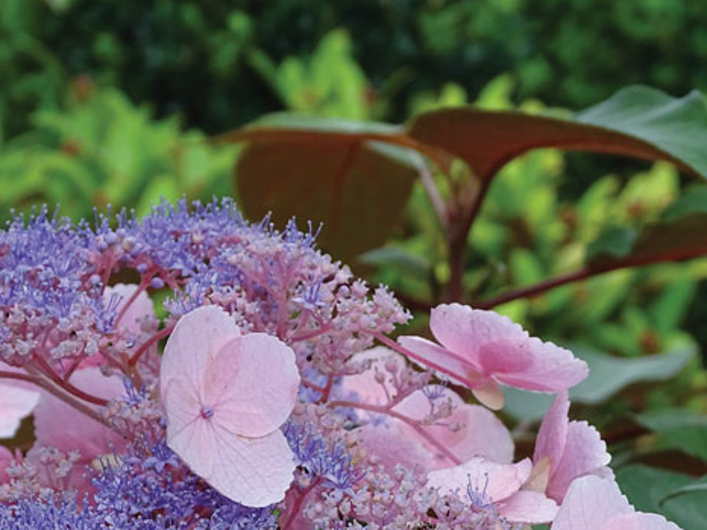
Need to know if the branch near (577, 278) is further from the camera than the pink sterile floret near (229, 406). yes
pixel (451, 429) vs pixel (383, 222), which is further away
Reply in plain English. I'd go with pixel (383, 222).
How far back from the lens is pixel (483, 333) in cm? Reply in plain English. Pixel (483, 333) sits about 37.4 cm away.
